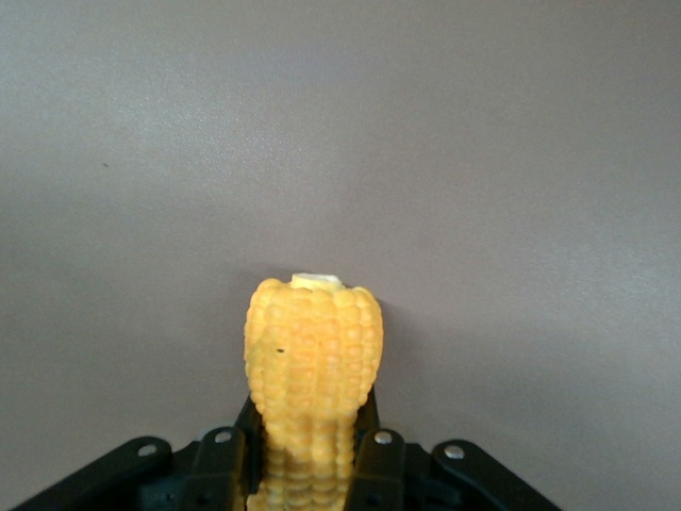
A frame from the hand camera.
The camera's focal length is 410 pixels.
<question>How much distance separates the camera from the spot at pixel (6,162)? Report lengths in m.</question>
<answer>0.174</answer>
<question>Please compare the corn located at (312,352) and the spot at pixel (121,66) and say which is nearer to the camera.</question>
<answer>corn located at (312,352)</answer>
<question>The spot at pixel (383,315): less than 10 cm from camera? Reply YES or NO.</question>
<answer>NO</answer>
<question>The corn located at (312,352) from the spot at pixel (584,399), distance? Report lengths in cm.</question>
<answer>11.8</answer>
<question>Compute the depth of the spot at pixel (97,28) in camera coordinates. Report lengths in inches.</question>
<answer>6.7</answer>
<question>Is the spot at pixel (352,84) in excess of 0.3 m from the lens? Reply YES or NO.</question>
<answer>NO</answer>
